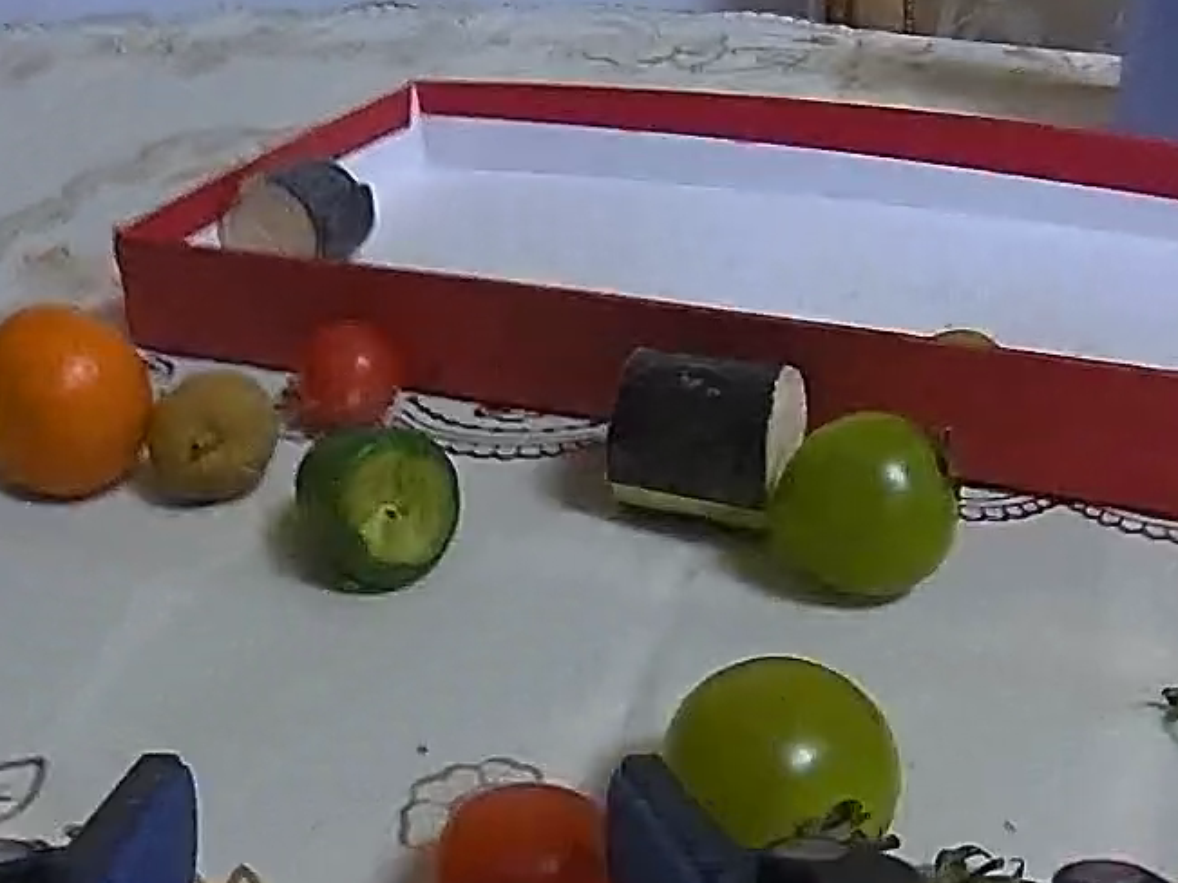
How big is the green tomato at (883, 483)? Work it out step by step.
Physical size ≈ 3.5 cm
Endpoints: (820, 585), (919, 427)
Size in the image = √((919 − 820)² + (585 − 427)²) = 186 px
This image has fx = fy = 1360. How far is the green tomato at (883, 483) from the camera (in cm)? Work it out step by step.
Depth = focal length × physical size / size in the image = 1360 × 3.5 / 186 = 25.6 cm
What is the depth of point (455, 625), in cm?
25.1
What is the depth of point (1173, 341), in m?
0.334
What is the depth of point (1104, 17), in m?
0.924
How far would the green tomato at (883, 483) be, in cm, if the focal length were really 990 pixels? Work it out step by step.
Depth = focal length × physical size / size in the image = 990 × 3.5 / 186 = 18.6 cm
